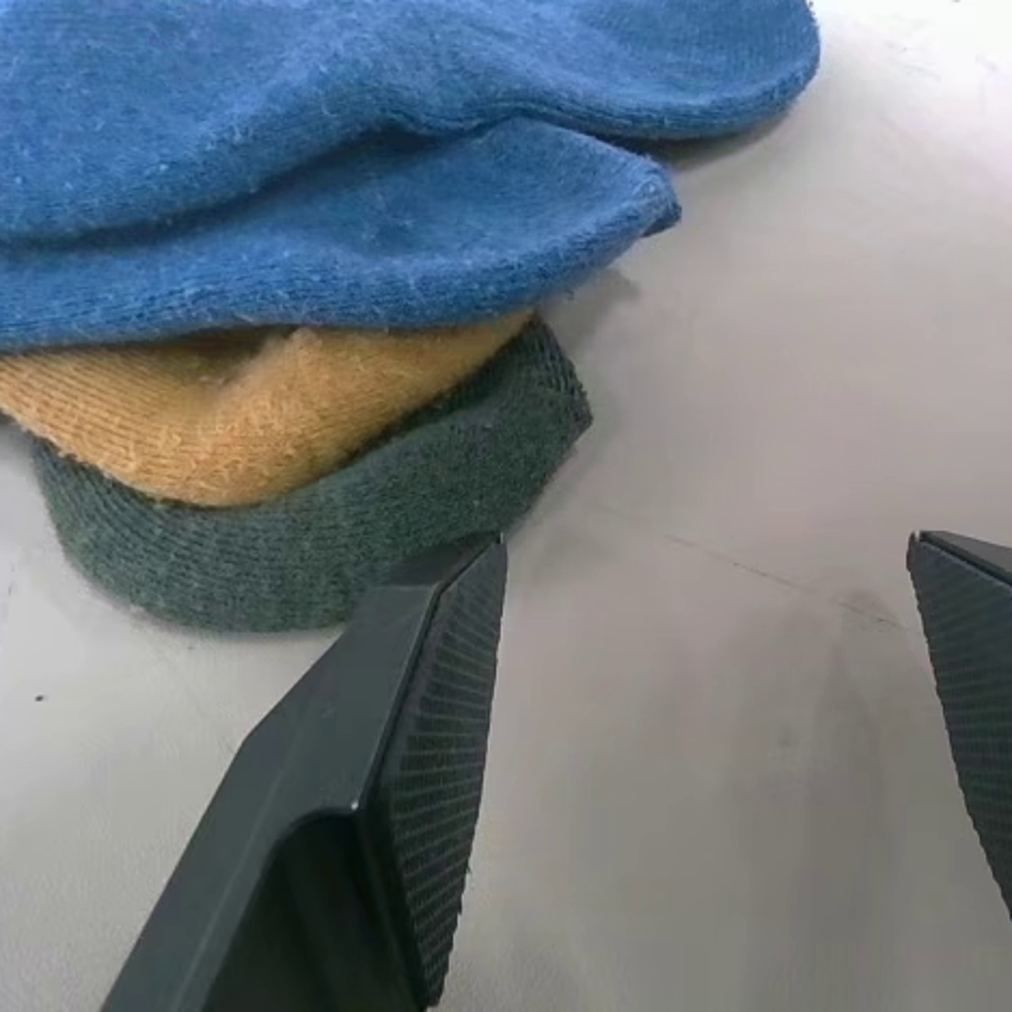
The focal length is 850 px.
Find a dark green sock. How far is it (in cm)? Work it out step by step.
Position in the image: (307, 516)
Edge pixels: (73, 560), (576, 438)
Span in pixels = √((576 - 73)² + (560 - 438)²) = 518 px
Real span ≈ 6.8 cm
Depth = focal length · real span / span in pixels = 850 · 6.8 / 518 = 11.2 cm
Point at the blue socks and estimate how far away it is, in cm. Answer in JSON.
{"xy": [329, 171], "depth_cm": 12.5}
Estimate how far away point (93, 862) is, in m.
0.09
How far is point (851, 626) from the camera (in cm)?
10.6
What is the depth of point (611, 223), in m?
0.12
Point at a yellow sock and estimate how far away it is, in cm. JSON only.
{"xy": [219, 398], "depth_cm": 10.7}
